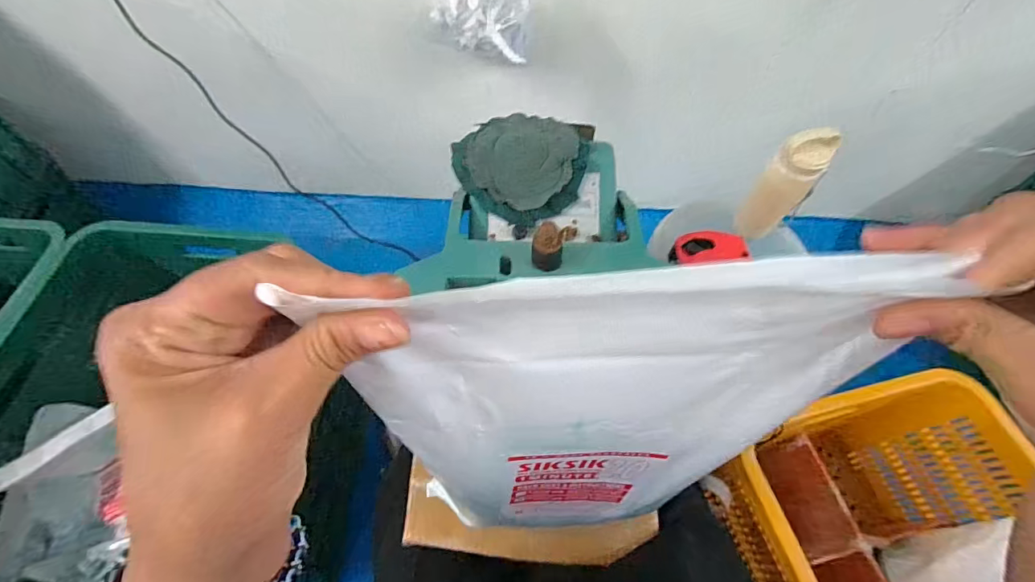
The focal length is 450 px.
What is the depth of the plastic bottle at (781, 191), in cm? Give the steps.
Edges: (828, 127), (745, 239)
Actual size ≈ 21.3 cm
Apparent size = √((828 - 745)² + (239 - 127)²) = 139 px
Depth = focal length × actual size / apparent size = 450 × 21.3 / 139 = 69.0 cm
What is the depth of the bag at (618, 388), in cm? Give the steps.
Edges: (257, 298), (969, 262)
Actual size ≈ 37.0 cm
Apparent size = √((969 - 257)² + (298 - 262)²) = 713 px
Depth = focal length × actual size / apparent size = 450 × 37.0 / 713 = 23.4 cm
